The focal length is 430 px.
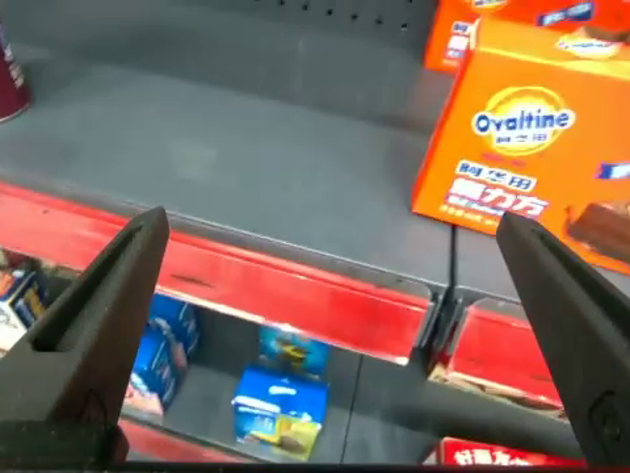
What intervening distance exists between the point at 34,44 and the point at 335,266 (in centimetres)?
33.0

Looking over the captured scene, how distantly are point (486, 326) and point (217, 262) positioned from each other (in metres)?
0.15

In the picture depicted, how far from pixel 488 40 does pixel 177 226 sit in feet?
0.59

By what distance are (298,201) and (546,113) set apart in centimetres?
13.5

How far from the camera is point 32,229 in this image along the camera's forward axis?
0.25 meters

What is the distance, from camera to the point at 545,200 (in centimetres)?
22.7

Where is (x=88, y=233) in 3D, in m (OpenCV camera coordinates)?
(-0.131, -0.002, 0.244)

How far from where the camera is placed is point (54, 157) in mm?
260

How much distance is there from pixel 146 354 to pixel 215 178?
311 mm

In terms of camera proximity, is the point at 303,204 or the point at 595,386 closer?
the point at 595,386

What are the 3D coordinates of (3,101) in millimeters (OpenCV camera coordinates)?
(-203, -88, 272)

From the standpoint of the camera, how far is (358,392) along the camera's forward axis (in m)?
0.61

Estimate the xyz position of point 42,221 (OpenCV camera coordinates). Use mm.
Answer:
(-159, -9, 246)

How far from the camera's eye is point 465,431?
590mm

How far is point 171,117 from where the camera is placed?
301 mm

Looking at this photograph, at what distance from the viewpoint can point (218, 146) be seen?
0.28 metres

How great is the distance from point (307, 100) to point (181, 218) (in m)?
0.16

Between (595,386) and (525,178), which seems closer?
(595,386)

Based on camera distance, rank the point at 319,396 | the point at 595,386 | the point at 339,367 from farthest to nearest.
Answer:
the point at 339,367 → the point at 319,396 → the point at 595,386

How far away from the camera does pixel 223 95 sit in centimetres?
33.0

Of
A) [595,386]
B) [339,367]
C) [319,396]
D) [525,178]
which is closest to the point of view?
[595,386]

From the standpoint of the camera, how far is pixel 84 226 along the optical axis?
24.2 centimetres
